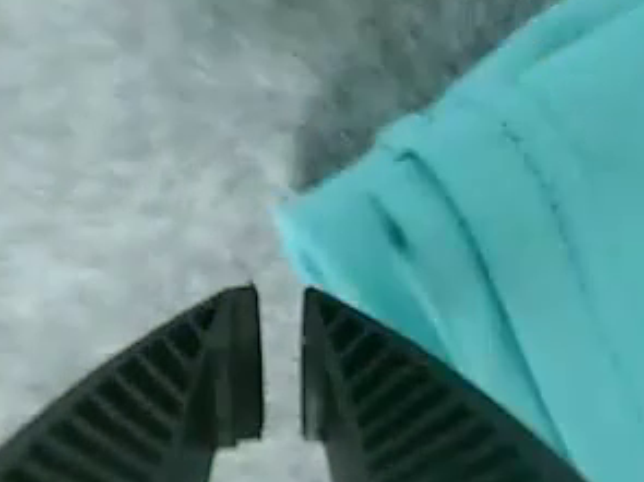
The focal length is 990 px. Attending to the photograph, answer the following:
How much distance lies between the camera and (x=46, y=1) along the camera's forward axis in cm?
14.5

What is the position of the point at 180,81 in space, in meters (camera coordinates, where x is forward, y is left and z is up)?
(0.152, 0.022, 0.025)

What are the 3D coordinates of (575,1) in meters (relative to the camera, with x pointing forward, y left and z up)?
(0.149, -0.039, 0.036)

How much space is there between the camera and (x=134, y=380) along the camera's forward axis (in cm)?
11.1

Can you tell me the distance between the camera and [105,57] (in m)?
0.149

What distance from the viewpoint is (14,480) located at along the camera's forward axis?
9.6cm

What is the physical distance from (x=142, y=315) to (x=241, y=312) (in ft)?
0.158

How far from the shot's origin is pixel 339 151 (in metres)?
0.158

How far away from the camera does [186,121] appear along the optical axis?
0.509 ft

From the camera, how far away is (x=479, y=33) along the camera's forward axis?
151 millimetres

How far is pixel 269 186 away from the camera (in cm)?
16.1

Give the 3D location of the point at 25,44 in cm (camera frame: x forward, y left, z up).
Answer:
(14.8, 4.5, 3.0)

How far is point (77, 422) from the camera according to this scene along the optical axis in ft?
0.341
